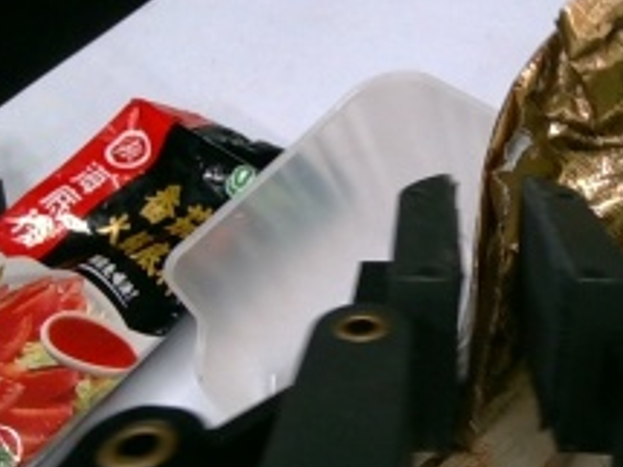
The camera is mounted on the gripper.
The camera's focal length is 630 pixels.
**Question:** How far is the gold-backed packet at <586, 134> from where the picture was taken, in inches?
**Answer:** 4.2 in

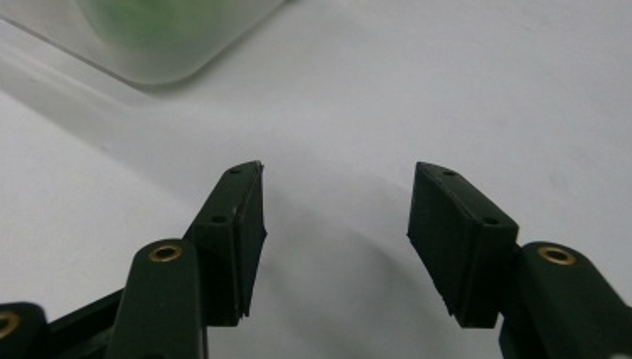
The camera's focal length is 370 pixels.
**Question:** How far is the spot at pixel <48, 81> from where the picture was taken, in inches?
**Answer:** 6.0 in

